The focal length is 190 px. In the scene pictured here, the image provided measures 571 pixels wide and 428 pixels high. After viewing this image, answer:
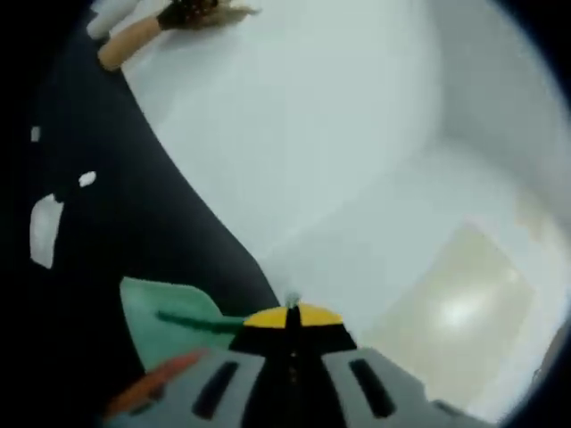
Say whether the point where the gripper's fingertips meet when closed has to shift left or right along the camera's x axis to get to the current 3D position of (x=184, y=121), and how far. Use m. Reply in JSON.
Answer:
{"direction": "left", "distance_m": 0.280}

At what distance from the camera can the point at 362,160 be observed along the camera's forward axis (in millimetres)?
749

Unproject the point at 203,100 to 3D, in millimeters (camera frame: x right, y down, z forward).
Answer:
(-229, -295, 369)

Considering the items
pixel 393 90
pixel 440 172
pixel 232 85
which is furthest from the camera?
pixel 440 172

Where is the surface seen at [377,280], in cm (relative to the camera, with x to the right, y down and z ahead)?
(32.3, 24.8, 64.3)

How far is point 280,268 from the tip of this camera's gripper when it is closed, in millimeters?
716

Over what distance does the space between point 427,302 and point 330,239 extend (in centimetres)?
50.6

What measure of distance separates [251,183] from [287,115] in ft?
0.792

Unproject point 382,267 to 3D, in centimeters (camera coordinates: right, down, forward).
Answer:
(35.0, 20.2, 66.8)

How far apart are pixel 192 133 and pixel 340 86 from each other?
48.4 centimetres

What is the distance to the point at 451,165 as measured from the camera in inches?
32.01

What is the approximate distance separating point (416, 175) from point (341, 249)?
0.612 meters

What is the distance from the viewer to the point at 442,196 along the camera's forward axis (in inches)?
29.06

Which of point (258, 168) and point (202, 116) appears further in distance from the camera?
point (258, 168)

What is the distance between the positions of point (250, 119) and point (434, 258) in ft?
2.746

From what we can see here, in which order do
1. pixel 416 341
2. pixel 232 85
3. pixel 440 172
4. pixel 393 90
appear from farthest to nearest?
pixel 440 172
pixel 393 90
pixel 416 341
pixel 232 85

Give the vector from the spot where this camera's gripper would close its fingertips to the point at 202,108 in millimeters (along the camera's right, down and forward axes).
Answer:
(-234, -327, 256)

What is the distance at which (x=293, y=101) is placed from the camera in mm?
479

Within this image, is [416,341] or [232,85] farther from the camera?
[416,341]

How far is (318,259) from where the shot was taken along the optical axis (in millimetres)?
782

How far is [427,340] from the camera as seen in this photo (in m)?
0.423

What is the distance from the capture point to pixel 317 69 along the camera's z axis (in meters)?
0.440

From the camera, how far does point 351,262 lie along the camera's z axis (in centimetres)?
72.5

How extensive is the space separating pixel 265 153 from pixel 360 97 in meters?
0.415

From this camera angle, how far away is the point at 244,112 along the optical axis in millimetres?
441

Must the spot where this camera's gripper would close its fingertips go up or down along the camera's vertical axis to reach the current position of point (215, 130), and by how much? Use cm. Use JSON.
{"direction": "up", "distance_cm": 28.0}

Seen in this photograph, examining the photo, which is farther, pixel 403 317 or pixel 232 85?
pixel 403 317
